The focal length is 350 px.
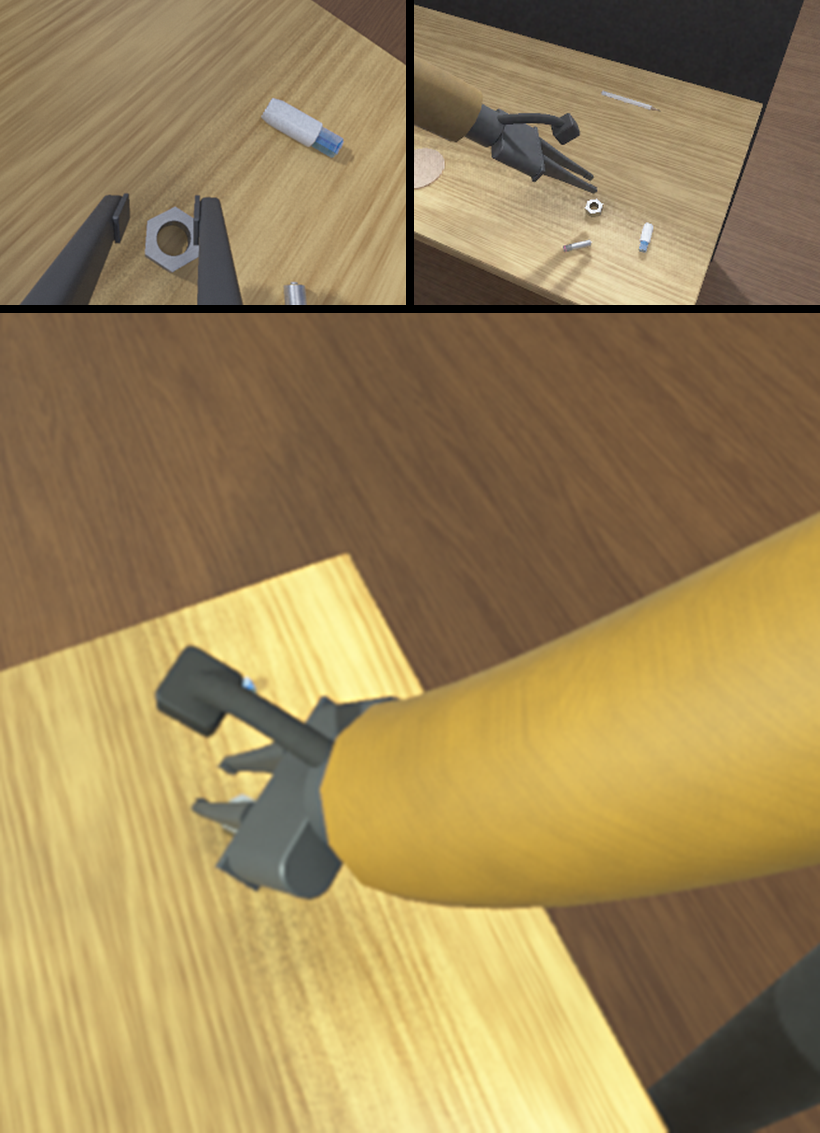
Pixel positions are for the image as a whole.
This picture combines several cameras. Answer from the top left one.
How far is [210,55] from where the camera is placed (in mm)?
224

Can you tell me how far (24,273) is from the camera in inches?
6.33

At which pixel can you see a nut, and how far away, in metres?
(176,221), 0.168 metres

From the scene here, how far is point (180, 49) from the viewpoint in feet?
0.728

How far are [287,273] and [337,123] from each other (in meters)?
0.099

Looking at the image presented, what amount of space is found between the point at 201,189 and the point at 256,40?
0.371 feet

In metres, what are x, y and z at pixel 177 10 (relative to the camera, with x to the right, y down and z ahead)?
(-0.017, -0.097, 0.233)

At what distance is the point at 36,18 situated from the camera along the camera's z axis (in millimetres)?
213

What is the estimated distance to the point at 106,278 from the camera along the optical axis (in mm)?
165

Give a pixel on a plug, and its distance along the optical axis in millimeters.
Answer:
(301, 127), 199 millimeters

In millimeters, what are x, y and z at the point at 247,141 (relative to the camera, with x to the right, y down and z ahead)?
(26, -6, 204)

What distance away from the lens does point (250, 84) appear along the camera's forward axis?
22.0 centimetres

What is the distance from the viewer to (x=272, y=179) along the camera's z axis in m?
0.198

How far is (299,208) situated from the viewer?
194 mm
